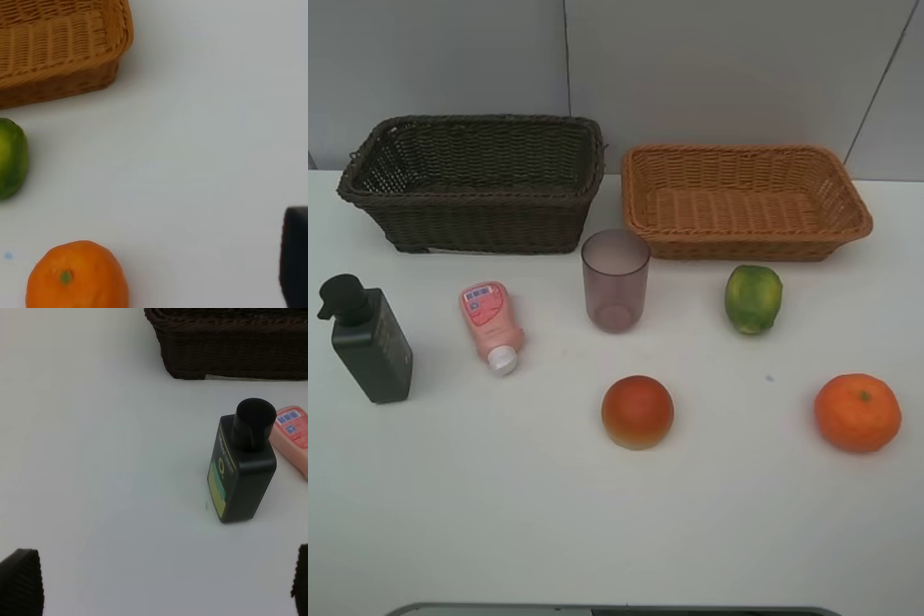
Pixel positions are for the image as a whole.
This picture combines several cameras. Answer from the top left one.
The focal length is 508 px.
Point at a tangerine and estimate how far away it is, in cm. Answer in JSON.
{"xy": [74, 277], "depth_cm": 31.0}
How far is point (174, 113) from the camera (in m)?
0.458
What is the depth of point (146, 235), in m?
0.380
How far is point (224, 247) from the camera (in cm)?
36.1
